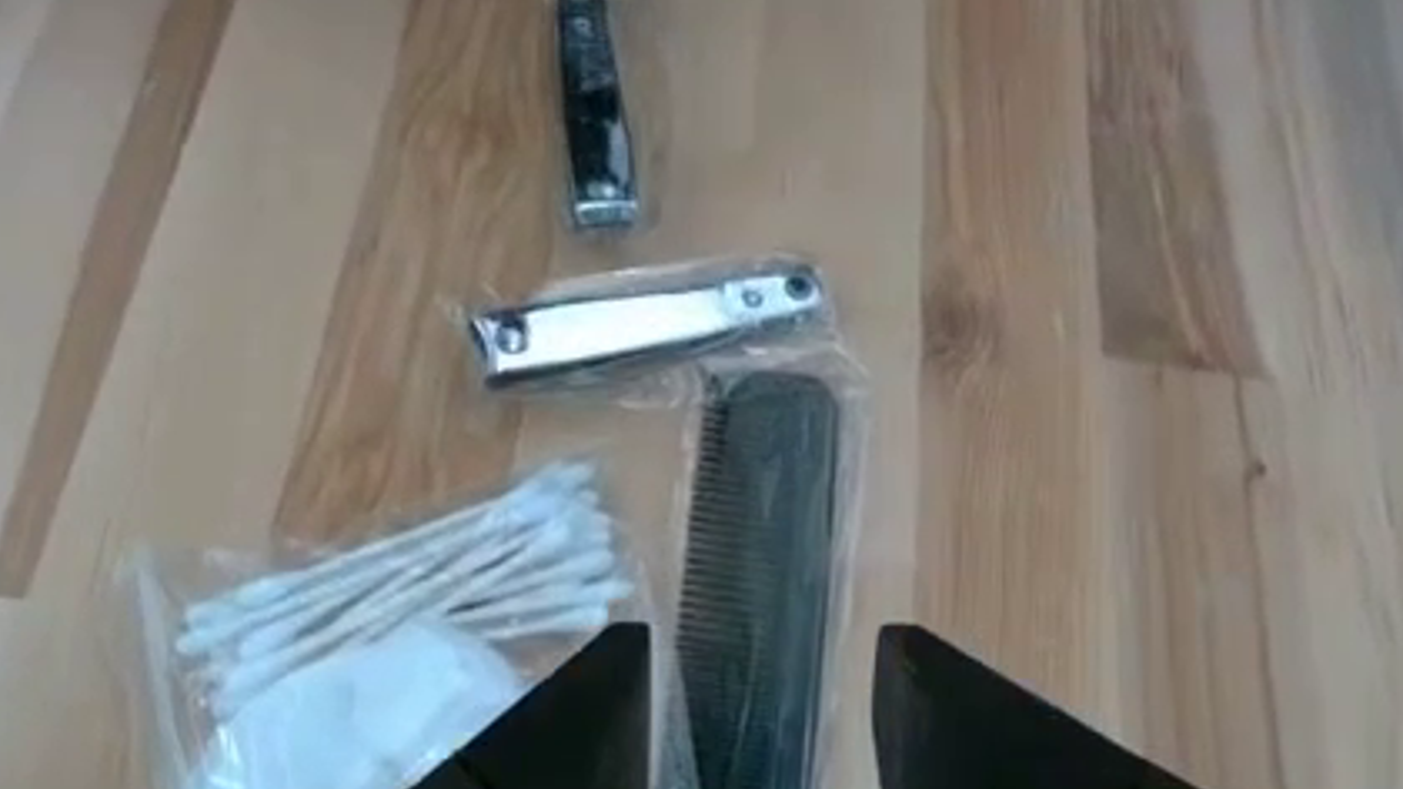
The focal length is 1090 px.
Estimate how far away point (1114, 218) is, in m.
0.270
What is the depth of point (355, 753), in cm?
18.9
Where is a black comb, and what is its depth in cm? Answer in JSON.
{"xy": [769, 432], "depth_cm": 23.9}
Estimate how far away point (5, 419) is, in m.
0.226
